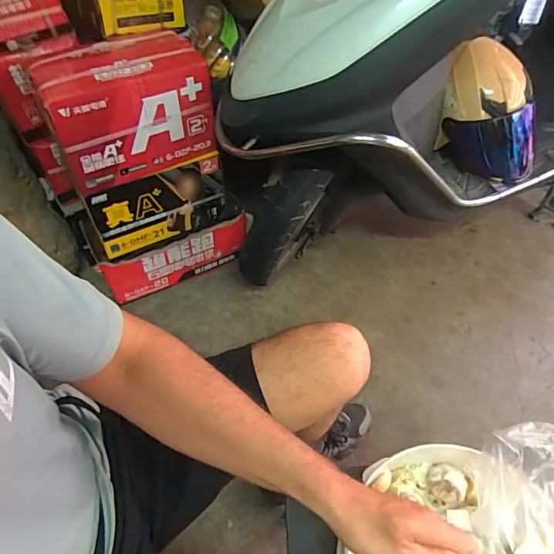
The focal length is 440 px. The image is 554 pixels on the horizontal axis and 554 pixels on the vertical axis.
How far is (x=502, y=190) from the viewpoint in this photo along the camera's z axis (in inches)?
43.80

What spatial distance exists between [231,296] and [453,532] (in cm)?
92.8

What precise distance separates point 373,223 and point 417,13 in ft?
2.57

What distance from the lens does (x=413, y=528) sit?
0.37 m

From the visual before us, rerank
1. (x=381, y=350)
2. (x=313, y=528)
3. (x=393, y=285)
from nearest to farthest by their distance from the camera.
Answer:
(x=313, y=528)
(x=381, y=350)
(x=393, y=285)

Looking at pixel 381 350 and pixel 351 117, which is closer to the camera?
pixel 351 117

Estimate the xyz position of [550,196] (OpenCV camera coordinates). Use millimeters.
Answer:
(937, -276, 1510)

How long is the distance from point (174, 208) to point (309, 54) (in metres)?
0.50

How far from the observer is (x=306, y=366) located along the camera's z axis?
0.53 m

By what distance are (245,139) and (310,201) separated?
7.33 inches

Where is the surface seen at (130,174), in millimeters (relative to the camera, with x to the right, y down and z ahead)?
(-318, -222, 959)

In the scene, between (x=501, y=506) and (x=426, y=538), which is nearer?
(x=426, y=538)

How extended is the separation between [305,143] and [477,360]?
744mm

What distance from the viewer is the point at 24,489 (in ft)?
0.92

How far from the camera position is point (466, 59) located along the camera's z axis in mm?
1058

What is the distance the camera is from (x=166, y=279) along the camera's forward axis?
1.24m

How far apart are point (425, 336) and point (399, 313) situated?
93mm

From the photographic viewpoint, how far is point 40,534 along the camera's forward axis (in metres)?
0.30

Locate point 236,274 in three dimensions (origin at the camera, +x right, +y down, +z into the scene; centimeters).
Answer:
(-12.0, -0.8, 131.1)

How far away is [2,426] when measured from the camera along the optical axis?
26.5cm

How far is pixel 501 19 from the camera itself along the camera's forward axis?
2349mm

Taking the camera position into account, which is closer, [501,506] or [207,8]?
[501,506]

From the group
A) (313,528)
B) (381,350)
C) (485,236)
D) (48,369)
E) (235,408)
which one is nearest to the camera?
(48,369)
